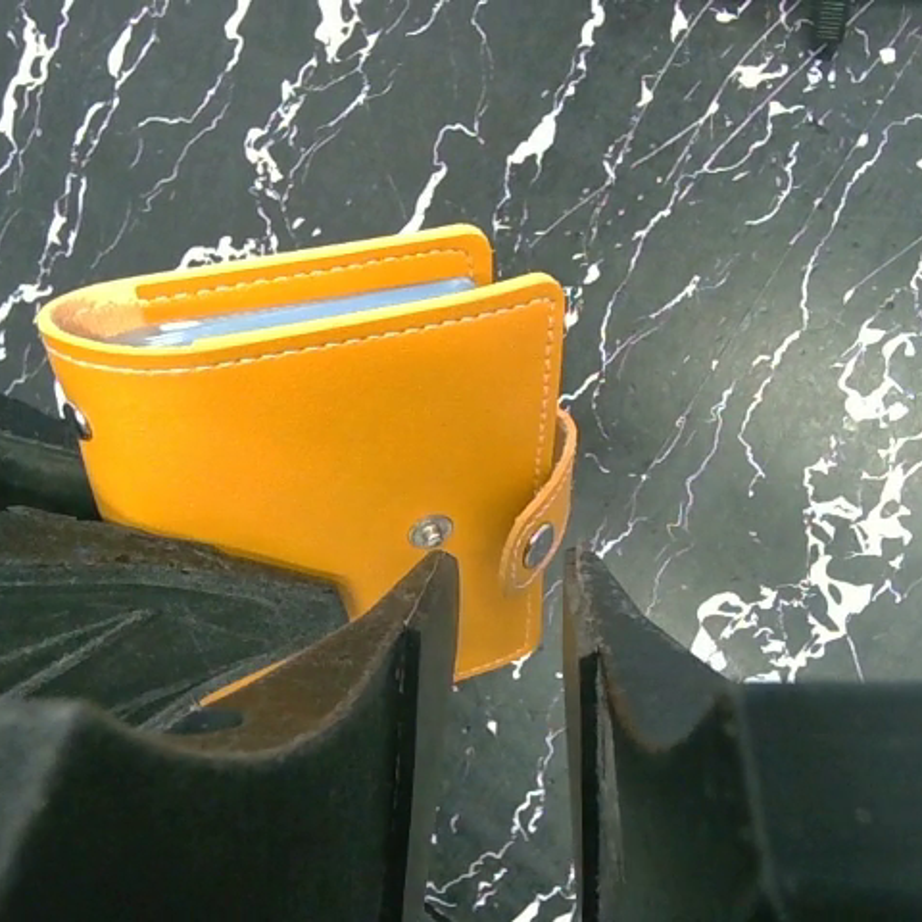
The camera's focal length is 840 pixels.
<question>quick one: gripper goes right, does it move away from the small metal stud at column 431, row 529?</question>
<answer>Yes</answer>
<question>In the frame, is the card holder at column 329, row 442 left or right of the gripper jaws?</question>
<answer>Left</answer>
